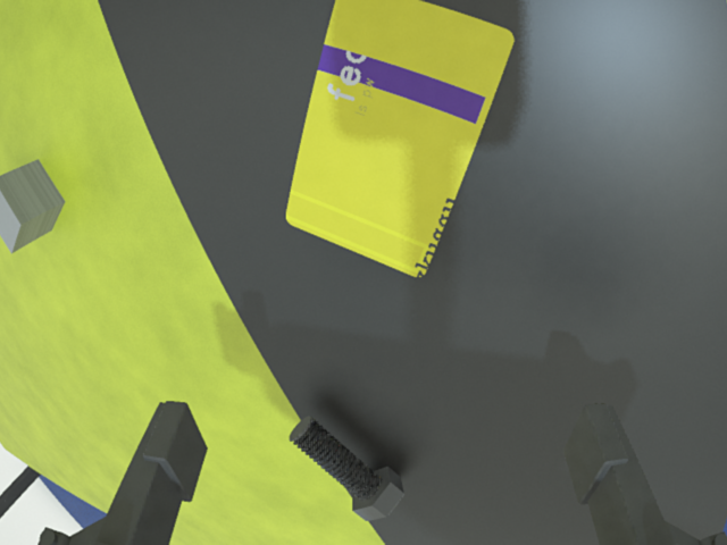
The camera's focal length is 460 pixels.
Q1. Estimate depth: the bolt at column 350, row 470.
A1. The depth is 8 inches.

Q2. Straight-line distance, the bolt at column 350, row 470 to the point at column 326, row 154?
A2. approx 6 inches

Q3. Need depth of the point at column 443, row 350 from the camera.
A3. 7 inches or so.

Q4. Need depth of the point at column 78, row 173 from the camera.
A4. I'd estimate 8 inches.

